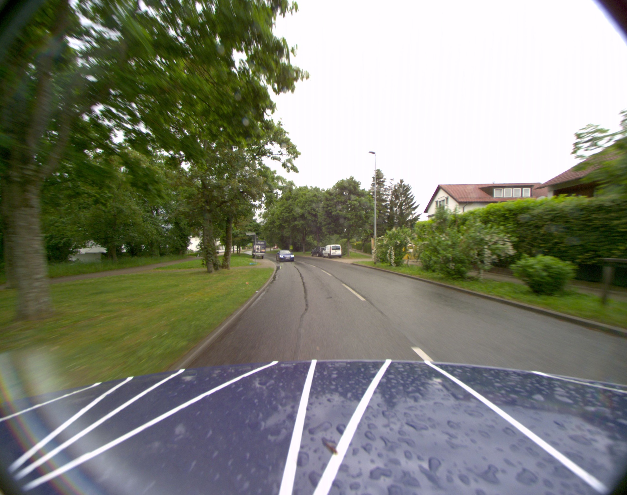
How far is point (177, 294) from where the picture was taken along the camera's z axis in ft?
24.1

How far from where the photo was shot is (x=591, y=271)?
6917 millimetres

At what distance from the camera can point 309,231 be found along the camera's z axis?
4699 cm

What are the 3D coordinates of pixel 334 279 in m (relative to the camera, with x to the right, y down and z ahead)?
(1.00, 1.50, 11.37)

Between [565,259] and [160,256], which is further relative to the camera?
[160,256]

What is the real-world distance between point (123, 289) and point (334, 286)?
26.6 feet

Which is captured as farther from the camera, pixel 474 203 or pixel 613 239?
pixel 474 203

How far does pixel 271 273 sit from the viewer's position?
45.3 feet

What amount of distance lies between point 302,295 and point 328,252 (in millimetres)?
22005

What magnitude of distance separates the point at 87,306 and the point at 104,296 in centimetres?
136

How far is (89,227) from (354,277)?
2201 centimetres

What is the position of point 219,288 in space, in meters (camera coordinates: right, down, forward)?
(-3.67, 1.49, 8.44)

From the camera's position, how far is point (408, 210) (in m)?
41.0

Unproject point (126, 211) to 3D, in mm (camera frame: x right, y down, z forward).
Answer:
(-15743, -3237, 18388)

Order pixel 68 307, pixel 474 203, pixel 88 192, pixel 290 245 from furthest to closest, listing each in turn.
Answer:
pixel 290 245 > pixel 474 203 > pixel 88 192 > pixel 68 307

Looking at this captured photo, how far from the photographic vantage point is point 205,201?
468 inches

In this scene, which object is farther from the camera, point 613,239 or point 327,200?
point 327,200

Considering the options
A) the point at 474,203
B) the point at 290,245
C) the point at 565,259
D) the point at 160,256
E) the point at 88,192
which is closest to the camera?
the point at 565,259

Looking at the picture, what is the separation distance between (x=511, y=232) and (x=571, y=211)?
211 cm

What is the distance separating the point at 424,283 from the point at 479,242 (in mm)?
2417

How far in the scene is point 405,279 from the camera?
1064 cm

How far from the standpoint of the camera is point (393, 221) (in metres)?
42.6

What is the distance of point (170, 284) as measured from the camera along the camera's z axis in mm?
9531
